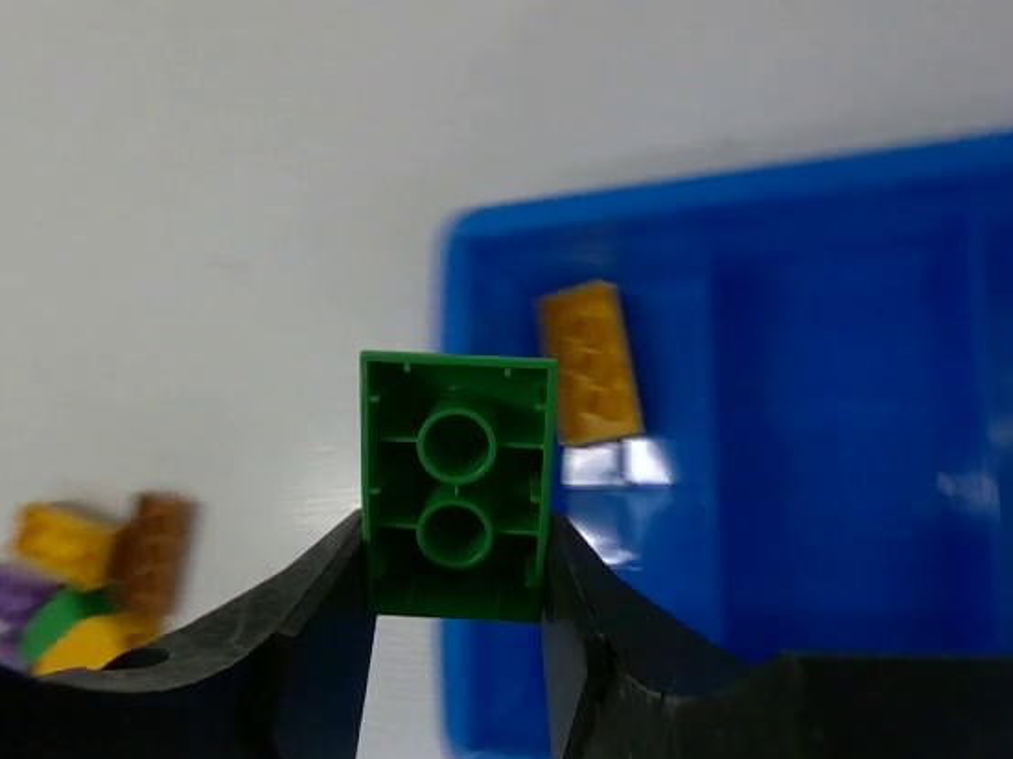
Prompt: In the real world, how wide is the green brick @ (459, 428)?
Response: 31 mm

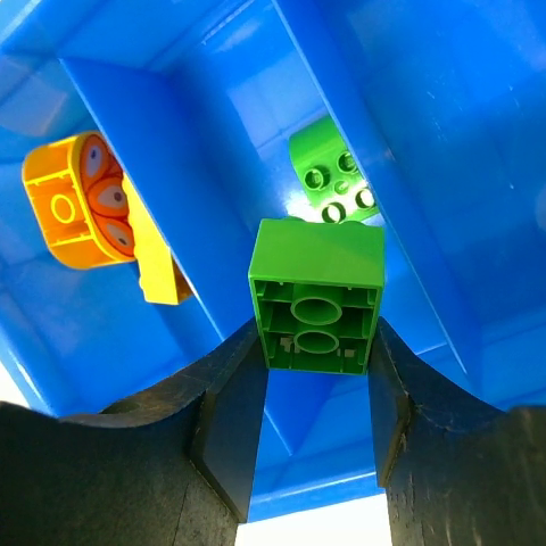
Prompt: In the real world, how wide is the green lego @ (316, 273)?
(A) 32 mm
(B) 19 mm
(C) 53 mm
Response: (A) 32 mm

